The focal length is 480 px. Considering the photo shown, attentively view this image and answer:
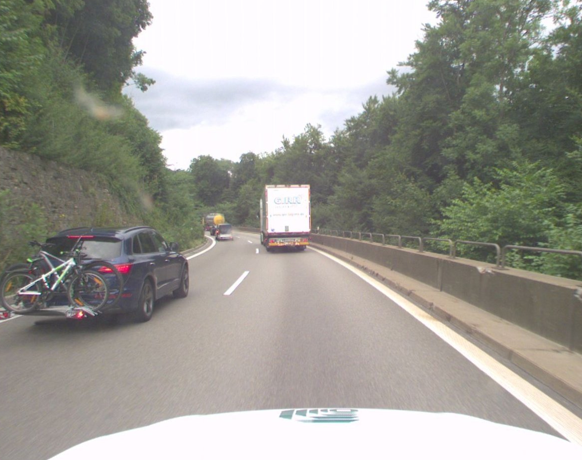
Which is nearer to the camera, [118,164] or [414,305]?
[414,305]

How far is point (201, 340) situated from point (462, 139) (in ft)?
87.6

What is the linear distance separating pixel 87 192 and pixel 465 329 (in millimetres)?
15941

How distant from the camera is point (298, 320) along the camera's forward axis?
8.02m

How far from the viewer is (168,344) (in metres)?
6.45

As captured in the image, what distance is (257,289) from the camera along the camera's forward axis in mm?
12198

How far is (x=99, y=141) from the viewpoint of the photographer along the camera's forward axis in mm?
21208

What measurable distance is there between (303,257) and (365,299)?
13.4 metres

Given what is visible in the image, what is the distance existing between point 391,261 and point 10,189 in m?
10.8

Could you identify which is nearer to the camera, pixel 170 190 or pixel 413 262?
pixel 413 262

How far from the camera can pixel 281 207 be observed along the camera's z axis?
27124 millimetres

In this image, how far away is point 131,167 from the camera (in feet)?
81.2

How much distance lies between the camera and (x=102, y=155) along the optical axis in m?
21.4

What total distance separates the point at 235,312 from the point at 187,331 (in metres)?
1.57

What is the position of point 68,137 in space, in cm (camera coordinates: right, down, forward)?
(-756, -313, 1688)

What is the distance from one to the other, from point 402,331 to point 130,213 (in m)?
19.0

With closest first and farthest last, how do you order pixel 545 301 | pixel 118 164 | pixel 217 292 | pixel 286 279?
pixel 545 301, pixel 217 292, pixel 286 279, pixel 118 164

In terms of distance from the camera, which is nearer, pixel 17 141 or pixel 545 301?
pixel 545 301

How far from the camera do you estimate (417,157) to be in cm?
4362

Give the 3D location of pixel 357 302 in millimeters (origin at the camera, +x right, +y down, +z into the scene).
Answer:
(1346, 1415, 9474)

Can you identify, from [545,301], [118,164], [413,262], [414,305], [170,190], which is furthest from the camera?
[170,190]

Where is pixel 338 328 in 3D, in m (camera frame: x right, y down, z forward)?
(0.73, 1.45, 7.16)

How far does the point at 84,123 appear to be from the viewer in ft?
64.9
